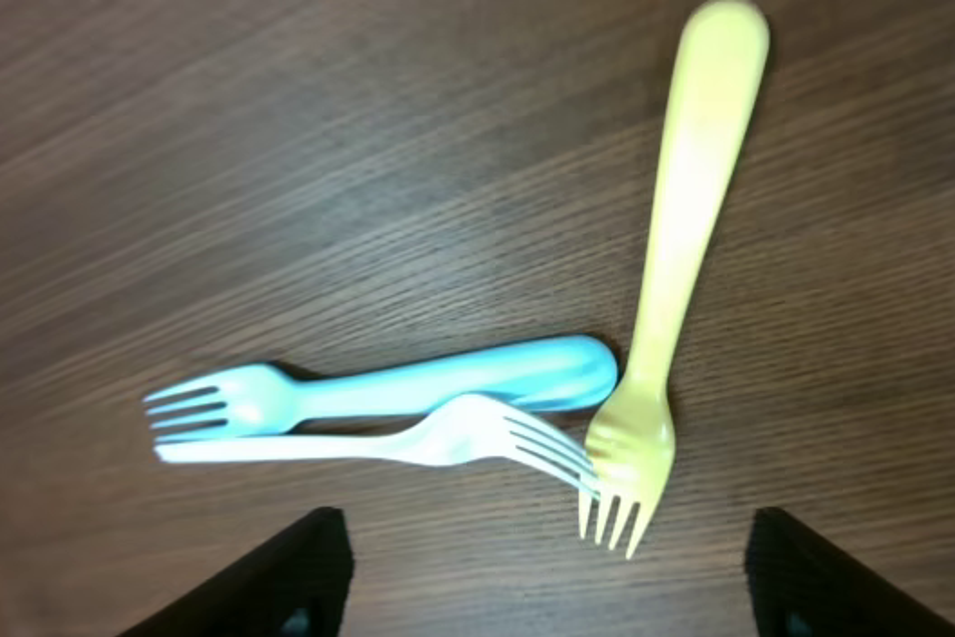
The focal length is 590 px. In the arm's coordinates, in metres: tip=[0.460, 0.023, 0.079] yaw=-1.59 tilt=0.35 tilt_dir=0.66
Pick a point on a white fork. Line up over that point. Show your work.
White fork: pixel (474, 427)
Spot straight below the gripper: (611, 393)
Offset right in the image ≈ -0.040 m
Offset up in the image ≈ -0.013 m
Image right, in the arm's axes = (cos(yaw), sin(yaw)) = (cos(-1.59), sin(-1.59)) = (-0.019, -1.000)
Image up, in the arm's axes = (-sin(yaw), cos(yaw)) = (1.000, -0.019)
Move = offset right · image right + offset up · image up = -0.040 · (-0.019, -1.000) + (-0.013) · (1.000, -0.019) = (-0.012, 0.040) m
Goal = tip + move = (0.460, 0.023) + (-0.012, 0.040) = (0.448, 0.063) m
Length of the move = √((-0.012)² + 0.040²) = 0.042 m
Lined up before the move (within 0.02 m)? 0.042 ≥ 0.02, so no
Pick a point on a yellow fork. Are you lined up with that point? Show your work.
Yellow fork: pixel (724, 44)
Spot straight below the gripper: (611, 393)
Offset right in the image ≈ 0.026 m
Offset up in the image ≈ 0.094 m
Image right, in the arm's axes = (cos(yaw), sin(yaw)) = (cos(-1.59), sin(-1.59)) = (-0.019, -1.000)
Image up, in the arm's axes = (-sin(yaw), cos(yaw)) = (1.000, -0.019)
Move = offset right · image right + offset up · image up = 0.026 · (-0.019, -1.000) + 0.094 · (1.000, -0.019) = (0.094, -0.028) m
Goal = tip + move = (0.460, 0.023) + (0.094, -0.028) = (0.554, -0.005) m
Length of the move = √(0.094² + (-0.028)²) = 0.098 m
Lined up (within 0.02 m)? 0.098 ≥ 0.02, so no
